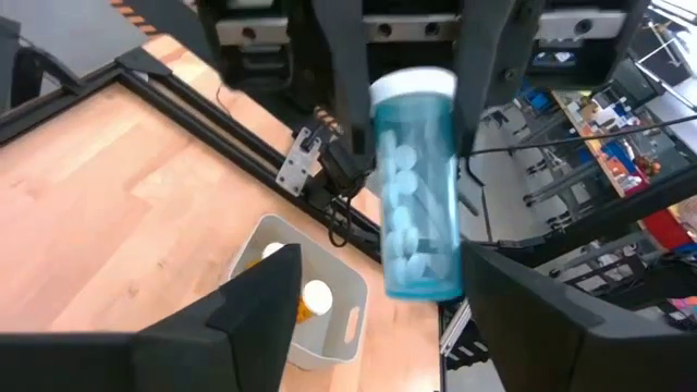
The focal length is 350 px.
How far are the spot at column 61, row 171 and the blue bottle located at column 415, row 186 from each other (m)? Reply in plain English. Straight-line distance, the spot at column 61, row 171 to the blue bottle located at column 415, row 186: 0.477 m.
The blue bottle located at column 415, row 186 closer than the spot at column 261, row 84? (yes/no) yes
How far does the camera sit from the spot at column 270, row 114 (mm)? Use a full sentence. The camera is separated from the spot at column 270, row 114 by 732 mm.
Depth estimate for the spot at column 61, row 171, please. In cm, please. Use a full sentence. The spot at column 61, row 171 lies at roughly 41.2 cm from the camera.
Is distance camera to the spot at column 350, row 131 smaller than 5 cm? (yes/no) no
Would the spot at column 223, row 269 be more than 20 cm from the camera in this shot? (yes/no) yes
